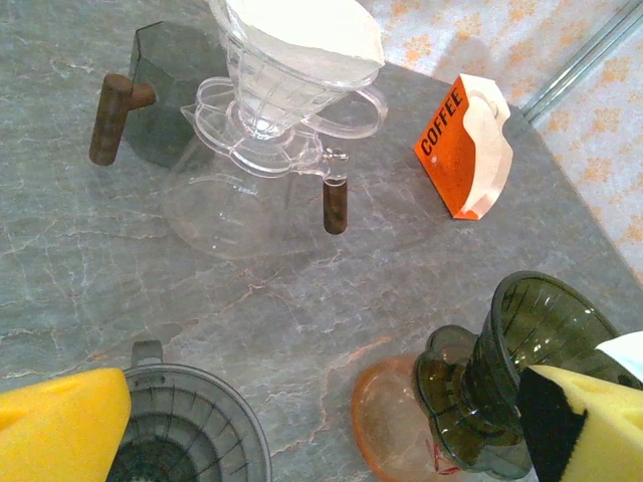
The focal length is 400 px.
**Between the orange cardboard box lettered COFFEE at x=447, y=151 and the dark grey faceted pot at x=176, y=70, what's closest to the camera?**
the dark grey faceted pot

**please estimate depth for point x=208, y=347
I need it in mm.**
roughly 294mm

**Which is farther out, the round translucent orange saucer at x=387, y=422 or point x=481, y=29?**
point x=481, y=29

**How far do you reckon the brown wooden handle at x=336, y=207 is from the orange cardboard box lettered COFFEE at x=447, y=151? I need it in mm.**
roughly 245mm

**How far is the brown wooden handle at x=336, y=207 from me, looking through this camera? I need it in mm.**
roughly 344mm

